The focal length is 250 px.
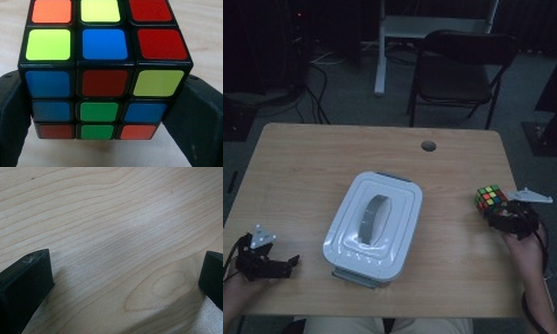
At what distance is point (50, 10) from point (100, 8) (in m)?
0.017

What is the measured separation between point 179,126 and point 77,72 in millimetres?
41

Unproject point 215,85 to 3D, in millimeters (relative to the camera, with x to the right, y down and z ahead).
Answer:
(76, 1, 196)

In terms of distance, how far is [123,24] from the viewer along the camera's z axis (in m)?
0.079

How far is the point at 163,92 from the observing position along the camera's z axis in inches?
3.27

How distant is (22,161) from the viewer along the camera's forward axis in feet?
0.481

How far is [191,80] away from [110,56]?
3.3 cm

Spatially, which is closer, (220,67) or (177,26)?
(177,26)

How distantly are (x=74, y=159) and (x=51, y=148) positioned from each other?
16 millimetres

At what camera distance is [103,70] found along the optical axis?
0.236ft

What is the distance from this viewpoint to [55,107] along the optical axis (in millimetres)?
85

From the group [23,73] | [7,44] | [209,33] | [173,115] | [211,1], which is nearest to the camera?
[23,73]

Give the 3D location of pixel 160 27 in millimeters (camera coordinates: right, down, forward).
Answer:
(15, -18, 80)

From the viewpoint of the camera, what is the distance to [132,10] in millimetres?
82

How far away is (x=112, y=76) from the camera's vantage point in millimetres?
74

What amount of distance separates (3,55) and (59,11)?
125 mm

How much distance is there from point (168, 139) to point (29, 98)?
0.113 metres

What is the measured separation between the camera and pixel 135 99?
0.278 ft

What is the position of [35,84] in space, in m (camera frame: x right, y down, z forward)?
(-0.024, 0.000, 0.074)

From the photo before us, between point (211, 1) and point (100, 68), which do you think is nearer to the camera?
point (100, 68)

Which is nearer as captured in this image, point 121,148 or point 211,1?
point 121,148

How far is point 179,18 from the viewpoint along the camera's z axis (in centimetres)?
22.9

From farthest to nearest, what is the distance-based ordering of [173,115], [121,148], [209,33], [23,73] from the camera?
[209,33] → [121,148] → [173,115] → [23,73]
